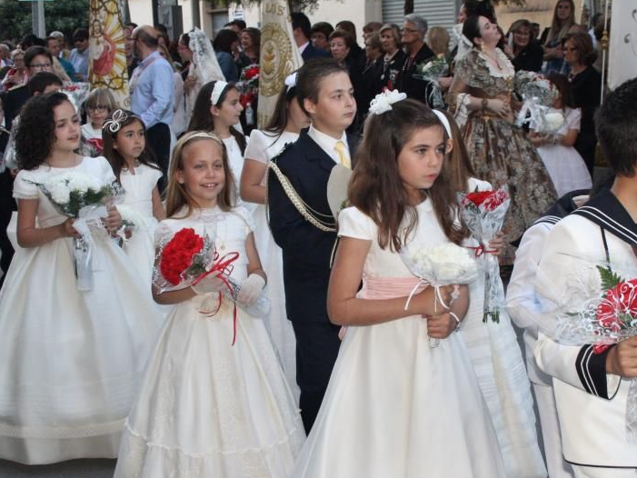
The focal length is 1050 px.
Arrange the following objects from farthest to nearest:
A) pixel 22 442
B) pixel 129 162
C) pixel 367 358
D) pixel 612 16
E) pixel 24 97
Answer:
1. pixel 24 97
2. pixel 612 16
3. pixel 129 162
4. pixel 22 442
5. pixel 367 358

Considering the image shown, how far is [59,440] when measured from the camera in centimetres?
594

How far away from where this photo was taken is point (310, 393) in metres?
4.92

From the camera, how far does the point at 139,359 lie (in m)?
6.17

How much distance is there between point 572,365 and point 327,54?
1039 centimetres

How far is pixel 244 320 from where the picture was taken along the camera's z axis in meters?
4.91

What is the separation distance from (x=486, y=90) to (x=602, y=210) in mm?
6305

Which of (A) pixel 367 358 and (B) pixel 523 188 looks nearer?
(A) pixel 367 358

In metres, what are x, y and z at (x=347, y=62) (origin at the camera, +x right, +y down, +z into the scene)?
(0.36, -2.18, 12.97)

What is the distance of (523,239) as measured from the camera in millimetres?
3998

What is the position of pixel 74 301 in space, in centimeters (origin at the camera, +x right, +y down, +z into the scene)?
(-140, 36, 610)

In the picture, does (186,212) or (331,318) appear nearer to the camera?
(331,318)

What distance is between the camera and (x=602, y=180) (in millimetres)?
3579

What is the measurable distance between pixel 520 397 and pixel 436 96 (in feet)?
17.1

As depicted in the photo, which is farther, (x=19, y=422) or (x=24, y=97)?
(x=24, y=97)

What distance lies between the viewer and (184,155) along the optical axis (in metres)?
5.19

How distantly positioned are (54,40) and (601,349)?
15990mm

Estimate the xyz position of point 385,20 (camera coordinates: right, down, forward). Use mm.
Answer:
(1688, -5480, 26356)

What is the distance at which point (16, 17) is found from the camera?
4522cm

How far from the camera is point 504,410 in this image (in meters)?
5.25

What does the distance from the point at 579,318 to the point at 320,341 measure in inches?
82.9

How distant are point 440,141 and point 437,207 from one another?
0.25m

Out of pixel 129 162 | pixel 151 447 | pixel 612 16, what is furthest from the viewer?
pixel 612 16
